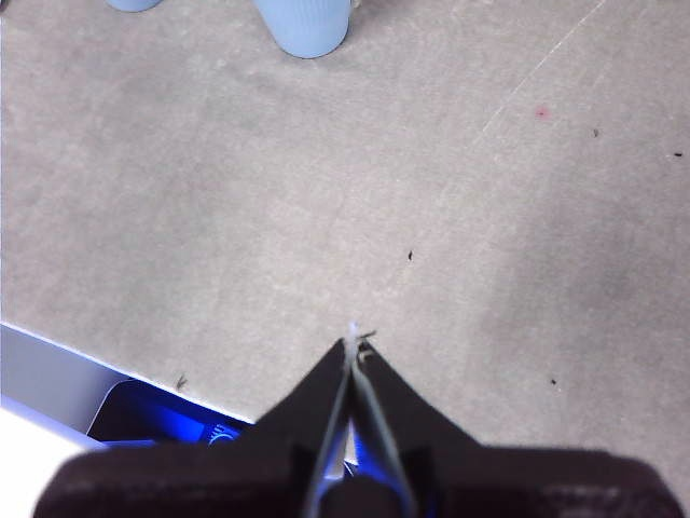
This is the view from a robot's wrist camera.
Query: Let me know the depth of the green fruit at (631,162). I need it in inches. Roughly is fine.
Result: I can't see the green fruit here.
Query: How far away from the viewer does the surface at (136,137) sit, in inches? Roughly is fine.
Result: Close to 13 inches.
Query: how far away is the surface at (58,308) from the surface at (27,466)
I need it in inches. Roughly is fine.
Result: It comes to 4 inches.
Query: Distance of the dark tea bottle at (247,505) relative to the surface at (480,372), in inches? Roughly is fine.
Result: The camera can't see the dark tea bottle from here.
